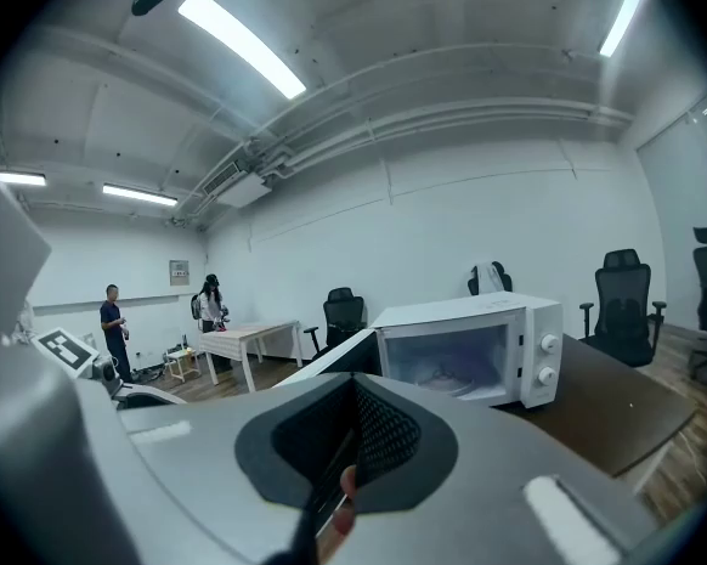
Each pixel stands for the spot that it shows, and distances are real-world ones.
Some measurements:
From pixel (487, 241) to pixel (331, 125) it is 2.4 meters.
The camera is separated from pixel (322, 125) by 2.0 meters.
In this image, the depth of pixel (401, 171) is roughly 2.1 meters.
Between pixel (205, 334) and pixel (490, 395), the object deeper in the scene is pixel (205, 334).
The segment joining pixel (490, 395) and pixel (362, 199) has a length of 2.4 meters.
